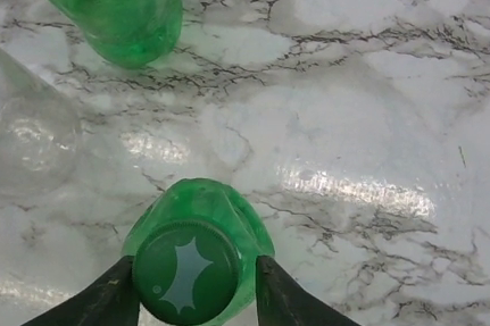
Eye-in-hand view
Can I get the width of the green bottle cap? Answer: ~28 millimeters.
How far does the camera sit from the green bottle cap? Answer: ~119 millimeters.
